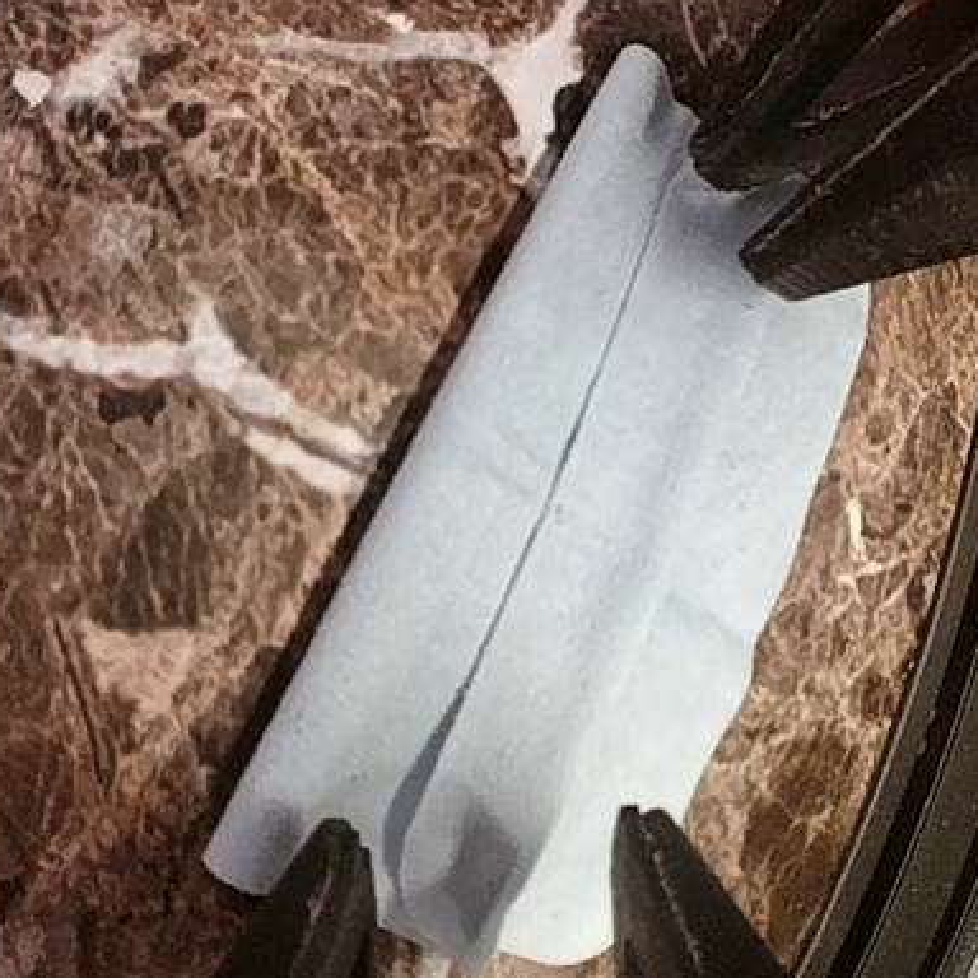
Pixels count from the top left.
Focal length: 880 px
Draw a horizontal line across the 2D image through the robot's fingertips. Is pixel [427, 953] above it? No.
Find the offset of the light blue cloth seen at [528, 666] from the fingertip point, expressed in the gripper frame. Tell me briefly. 5mm to the right, 4mm up and 29mm forward.
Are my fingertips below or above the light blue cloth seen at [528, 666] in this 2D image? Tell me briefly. The fingertips appear below the light blue cloth seen at [528, 666] in the 2D image.
